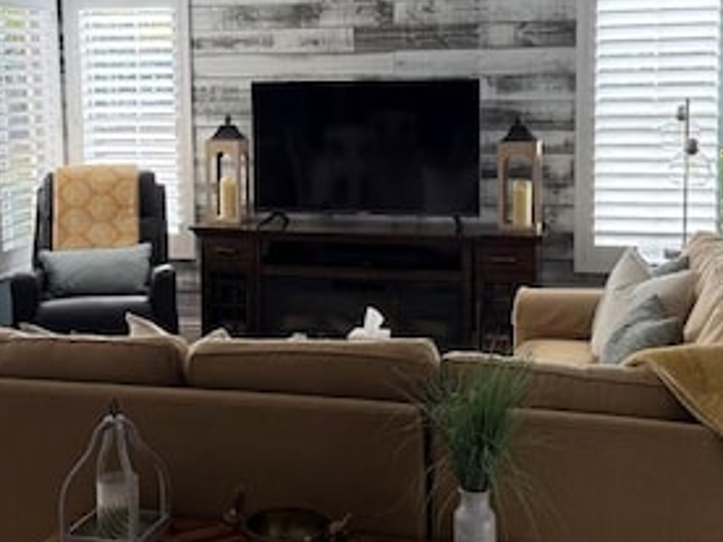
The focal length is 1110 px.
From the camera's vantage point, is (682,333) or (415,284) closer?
(682,333)

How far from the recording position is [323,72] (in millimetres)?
6445

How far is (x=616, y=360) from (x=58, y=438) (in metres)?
1.63

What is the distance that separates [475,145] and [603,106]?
73cm

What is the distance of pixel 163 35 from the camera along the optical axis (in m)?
6.65

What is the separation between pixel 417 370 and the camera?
2798mm

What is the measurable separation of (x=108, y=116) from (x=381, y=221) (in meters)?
1.87

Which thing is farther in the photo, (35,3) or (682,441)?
(35,3)

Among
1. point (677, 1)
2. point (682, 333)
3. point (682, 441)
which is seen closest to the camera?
point (682, 441)

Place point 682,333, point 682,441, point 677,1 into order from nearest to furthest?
point 682,441 < point 682,333 < point 677,1

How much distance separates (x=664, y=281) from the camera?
3833 millimetres

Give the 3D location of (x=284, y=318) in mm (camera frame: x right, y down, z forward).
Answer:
(-441, 260, 6330)

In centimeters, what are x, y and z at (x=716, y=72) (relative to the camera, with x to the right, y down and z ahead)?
(187, -106, 591)

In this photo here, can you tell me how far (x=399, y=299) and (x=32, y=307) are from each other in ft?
6.42

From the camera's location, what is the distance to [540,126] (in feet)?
20.3

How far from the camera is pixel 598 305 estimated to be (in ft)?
15.7

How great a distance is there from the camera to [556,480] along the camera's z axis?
268cm

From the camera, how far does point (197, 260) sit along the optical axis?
6.63m

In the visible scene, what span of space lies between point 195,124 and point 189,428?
4.09m

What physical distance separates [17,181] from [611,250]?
335 cm

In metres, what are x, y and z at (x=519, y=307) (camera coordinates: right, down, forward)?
(0.68, 0.15, 4.89)

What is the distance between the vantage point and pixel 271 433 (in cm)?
282

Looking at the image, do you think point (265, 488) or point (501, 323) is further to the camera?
point (501, 323)
